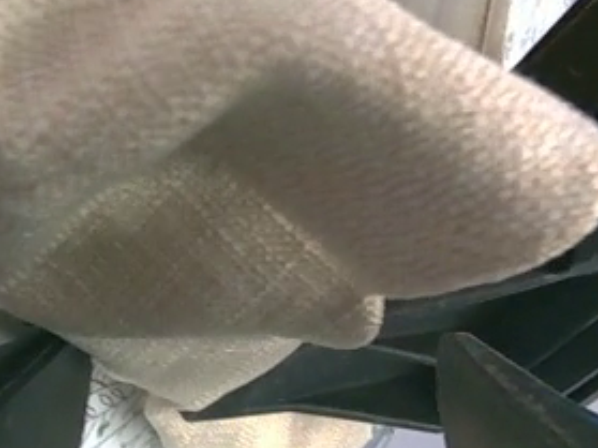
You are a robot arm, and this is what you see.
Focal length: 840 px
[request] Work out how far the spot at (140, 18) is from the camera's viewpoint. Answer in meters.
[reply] It's 0.074 m away.
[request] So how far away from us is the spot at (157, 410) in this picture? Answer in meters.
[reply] 0.175 m.
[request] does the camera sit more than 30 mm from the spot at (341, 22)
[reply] Yep
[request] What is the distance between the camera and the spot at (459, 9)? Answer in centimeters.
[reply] Estimated at 30.3 cm.
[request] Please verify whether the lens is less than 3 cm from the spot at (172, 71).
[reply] Nope
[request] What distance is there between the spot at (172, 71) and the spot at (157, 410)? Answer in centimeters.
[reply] About 11.6 cm, straight-line.
